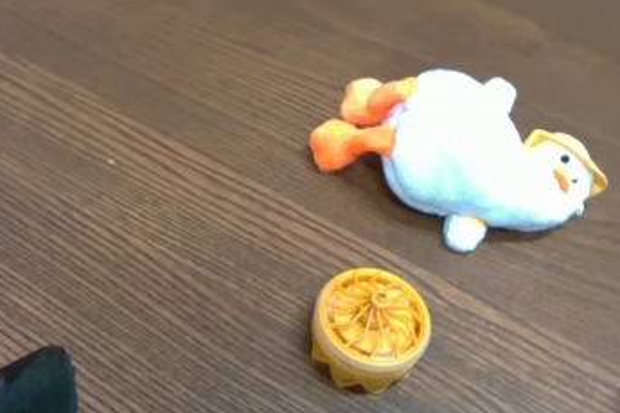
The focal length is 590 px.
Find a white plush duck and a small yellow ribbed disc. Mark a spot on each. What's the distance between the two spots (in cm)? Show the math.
White plush duck: at (478, 169), depth ≈ 30.8 cm
Small yellow ribbed disc: at (371, 329), depth ≈ 24.6 cm
Offset in the image plane ≈ 8.9 cm
Depth offset = 30.8 − 24.6 = 6.2 cm
Straight-line distance = √(offset in the image plane² + depth offset²) = √(8.9² + 6.2²) = 10.8 cm
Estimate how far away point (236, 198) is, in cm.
31.6
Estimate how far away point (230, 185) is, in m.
0.322
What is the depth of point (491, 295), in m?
0.311
